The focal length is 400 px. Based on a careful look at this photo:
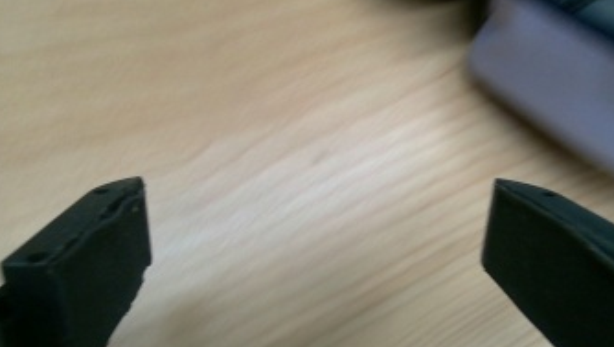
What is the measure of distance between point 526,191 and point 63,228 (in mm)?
89

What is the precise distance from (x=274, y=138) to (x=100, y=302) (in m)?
0.093

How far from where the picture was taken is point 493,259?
0.304ft

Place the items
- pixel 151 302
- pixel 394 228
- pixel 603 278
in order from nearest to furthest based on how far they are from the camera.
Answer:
pixel 603 278 < pixel 151 302 < pixel 394 228

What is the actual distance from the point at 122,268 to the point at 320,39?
0.456 feet

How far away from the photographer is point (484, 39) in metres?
0.168

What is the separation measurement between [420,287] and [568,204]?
0.060 meters

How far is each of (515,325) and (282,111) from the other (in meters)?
0.108

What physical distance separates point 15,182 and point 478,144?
17.1 centimetres

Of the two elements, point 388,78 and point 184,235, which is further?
point 388,78

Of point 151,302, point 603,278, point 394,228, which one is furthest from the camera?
point 394,228

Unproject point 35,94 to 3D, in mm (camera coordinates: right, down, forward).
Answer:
(-103, -30, 142)

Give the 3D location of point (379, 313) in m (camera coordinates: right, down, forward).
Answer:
(0.022, 0.043, 0.124)

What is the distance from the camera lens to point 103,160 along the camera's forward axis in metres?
0.133

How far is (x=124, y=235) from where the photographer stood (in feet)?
0.249

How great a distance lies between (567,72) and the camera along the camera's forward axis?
0.474 feet

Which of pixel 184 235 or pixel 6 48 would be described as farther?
pixel 6 48

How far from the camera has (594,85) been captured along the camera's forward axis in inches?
5.51

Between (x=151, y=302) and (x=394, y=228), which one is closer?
(x=151, y=302)

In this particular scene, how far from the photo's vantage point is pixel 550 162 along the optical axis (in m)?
0.166

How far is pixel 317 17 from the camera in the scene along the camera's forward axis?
0.618 feet

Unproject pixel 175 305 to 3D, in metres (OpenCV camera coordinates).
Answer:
(-0.039, 0.039, 0.114)

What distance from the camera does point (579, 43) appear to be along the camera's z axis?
0.139 meters
